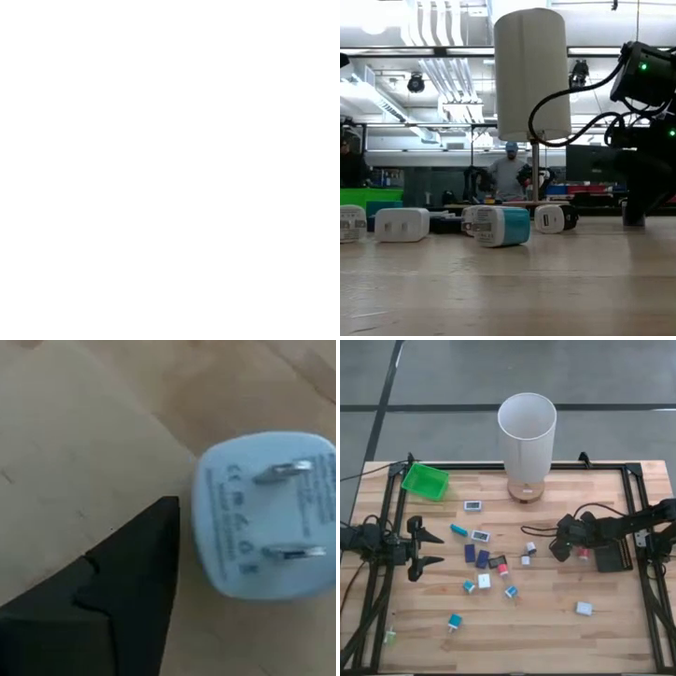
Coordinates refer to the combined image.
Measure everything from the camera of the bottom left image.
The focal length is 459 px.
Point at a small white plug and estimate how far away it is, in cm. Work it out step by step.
Position in the image: (270, 519)
Endpoints: (275, 432), (275, 599)
Size in pixels = 599 - 432 = 167 px
Actual size ≈ 3.1 cm
Depth = focal length · actual size / size in pixels = 459 · 3.1 / 167 = 8.5 cm
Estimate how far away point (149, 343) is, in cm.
12.4
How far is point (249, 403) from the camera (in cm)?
12.4
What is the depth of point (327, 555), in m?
0.08
